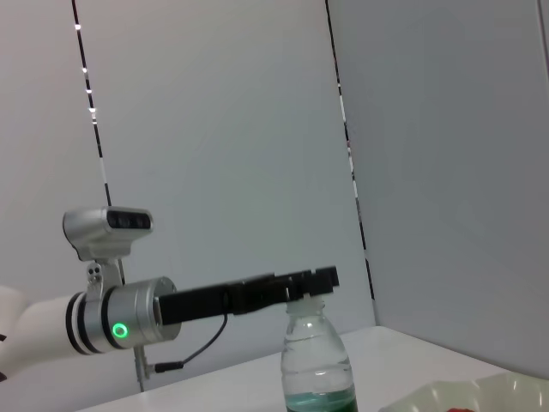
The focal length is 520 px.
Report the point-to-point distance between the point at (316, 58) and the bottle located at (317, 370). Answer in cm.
Approximately 61.7 cm

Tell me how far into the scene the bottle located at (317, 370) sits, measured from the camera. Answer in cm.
Approximately 42.3 cm

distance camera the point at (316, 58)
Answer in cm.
Approximately 90.1 cm

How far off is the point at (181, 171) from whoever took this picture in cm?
Approximately 81.7 cm

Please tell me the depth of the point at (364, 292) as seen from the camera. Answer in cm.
Approximately 91.5 cm

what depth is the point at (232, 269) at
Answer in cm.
Approximately 83.9 cm

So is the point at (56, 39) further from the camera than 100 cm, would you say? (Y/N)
N

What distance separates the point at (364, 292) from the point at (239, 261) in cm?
Approximately 23.5 cm

